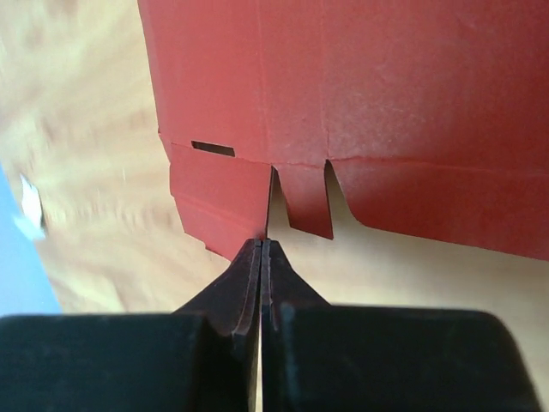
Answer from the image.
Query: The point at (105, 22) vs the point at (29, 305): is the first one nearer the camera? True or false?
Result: true
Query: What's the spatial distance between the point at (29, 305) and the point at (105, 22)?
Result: It's about 0.60 m.
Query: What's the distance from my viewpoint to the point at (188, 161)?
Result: Depth: 0.18 m.
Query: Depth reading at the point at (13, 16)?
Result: Somewhere near 0.31 m.
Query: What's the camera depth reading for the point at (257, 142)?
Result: The camera is 0.14 m from the point at (257, 142).
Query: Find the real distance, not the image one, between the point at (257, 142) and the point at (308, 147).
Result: About 0.02 m, straight-line.
